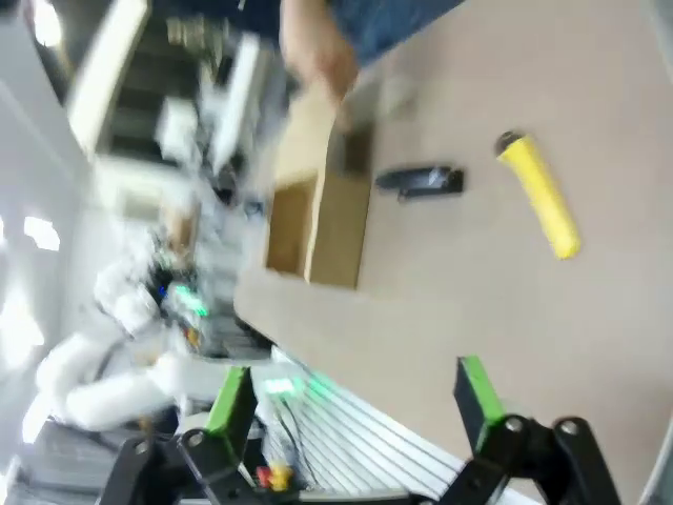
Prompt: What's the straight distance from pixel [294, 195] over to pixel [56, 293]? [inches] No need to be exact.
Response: I get 210 inches.

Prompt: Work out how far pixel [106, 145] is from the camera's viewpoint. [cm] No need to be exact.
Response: I'd say 495 centimeters.

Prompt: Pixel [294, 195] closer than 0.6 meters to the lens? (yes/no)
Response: No

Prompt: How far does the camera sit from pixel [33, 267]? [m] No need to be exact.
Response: 3.28 meters.

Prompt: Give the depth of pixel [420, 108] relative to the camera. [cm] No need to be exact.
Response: 52 centimeters from the camera.

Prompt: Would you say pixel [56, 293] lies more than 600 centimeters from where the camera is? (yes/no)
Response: No

